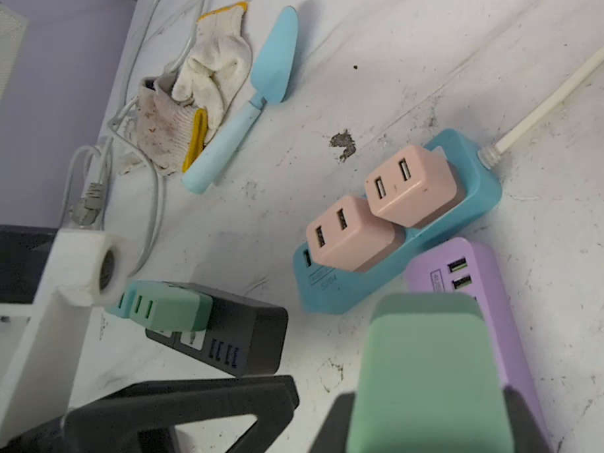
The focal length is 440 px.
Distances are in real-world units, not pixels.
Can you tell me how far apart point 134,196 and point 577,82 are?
55.0 centimetres

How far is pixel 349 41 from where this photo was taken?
1.303ft

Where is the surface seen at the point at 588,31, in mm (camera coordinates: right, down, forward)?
(177, -114, 234)

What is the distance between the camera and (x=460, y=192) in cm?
25.0

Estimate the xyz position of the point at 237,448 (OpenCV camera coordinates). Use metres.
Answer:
(-0.022, 0.084, 0.211)

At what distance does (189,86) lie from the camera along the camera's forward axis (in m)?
0.577

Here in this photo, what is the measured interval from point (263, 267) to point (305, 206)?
0.219ft

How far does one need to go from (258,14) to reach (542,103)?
373 millimetres

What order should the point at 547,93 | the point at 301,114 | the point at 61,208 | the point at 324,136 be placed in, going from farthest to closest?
the point at 61,208 → the point at 301,114 → the point at 324,136 → the point at 547,93

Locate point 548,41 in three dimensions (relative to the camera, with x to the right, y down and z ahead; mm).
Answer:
(160, -113, 253)

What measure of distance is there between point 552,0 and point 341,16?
0.690 feet

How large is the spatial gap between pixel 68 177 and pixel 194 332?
46.1cm

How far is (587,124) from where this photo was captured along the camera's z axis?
0.229 meters

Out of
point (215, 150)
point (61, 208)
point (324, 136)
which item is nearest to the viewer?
point (324, 136)

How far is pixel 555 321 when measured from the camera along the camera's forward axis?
0.232m

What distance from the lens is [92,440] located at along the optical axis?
205mm

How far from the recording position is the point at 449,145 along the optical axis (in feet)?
0.873

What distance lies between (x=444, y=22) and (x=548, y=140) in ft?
0.433

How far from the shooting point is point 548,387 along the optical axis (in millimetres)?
231

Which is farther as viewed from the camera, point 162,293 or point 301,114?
point 301,114

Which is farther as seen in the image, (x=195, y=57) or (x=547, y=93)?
(x=195, y=57)

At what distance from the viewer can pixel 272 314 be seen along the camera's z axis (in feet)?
1.261

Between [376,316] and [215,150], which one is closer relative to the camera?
[376,316]
